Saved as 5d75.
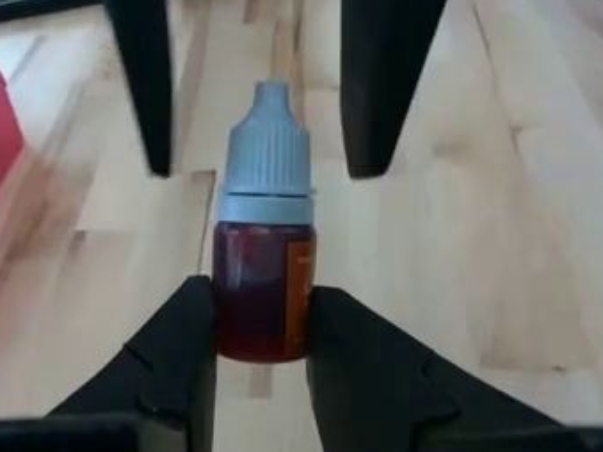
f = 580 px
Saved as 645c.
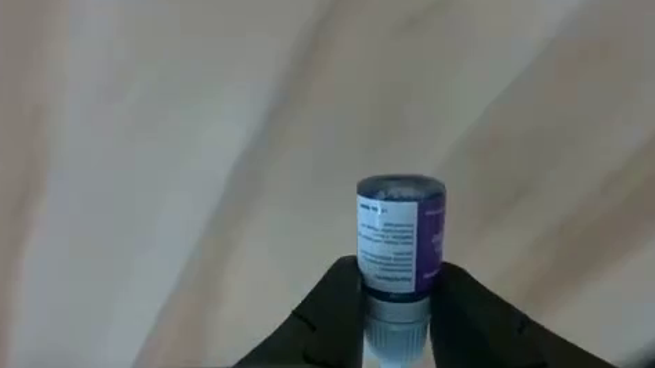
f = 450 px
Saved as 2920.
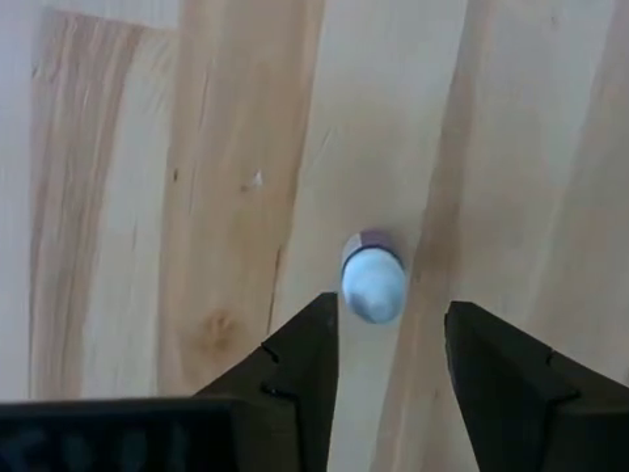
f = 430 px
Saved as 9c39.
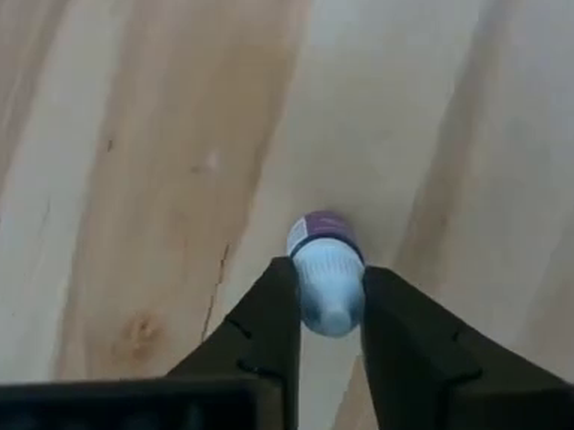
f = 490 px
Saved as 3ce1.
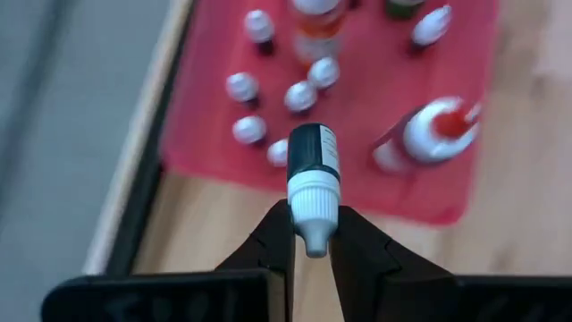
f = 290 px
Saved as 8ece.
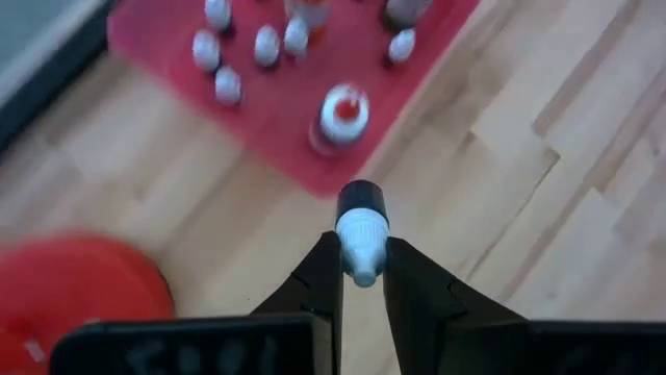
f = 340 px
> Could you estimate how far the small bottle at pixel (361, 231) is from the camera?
Approximately 10.0 centimetres.
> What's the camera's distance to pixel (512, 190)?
Looks like 31.6 centimetres.
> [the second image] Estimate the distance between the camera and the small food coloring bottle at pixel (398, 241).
Roughly 8.6 centimetres from the viewpoint.
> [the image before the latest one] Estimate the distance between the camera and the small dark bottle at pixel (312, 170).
About 9.3 centimetres from the camera.
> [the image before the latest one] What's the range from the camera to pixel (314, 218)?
The camera is 8.6 centimetres from pixel (314, 218).
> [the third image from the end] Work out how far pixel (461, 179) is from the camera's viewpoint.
About 13.4 centimetres.
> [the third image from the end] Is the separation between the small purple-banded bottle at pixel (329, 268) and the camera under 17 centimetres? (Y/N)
Y
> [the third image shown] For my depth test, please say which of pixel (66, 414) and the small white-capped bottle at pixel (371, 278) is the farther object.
The small white-capped bottle at pixel (371, 278) sits farther back.
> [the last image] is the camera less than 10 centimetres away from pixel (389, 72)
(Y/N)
N
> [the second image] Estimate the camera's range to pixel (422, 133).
11.2 centimetres from the camera.
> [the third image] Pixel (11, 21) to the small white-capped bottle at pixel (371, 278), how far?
~13.4 centimetres
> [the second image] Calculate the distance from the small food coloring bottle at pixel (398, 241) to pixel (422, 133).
Close to 3.6 centimetres.
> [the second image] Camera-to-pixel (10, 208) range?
Approximately 12.9 centimetres.
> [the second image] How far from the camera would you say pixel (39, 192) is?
Pixel (39, 192) sits about 12.5 centimetres away.
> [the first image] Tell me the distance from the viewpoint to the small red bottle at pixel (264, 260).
Approximately 9.6 centimetres.
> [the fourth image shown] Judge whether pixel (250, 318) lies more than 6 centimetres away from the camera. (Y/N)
Y
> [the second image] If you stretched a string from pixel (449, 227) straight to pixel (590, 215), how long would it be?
Around 4.2 centimetres, point to point.
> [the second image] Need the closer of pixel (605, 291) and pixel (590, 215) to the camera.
The closer one is pixel (590, 215).
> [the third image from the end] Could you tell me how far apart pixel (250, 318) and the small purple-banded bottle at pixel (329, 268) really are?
Just about 3.1 centimetres.
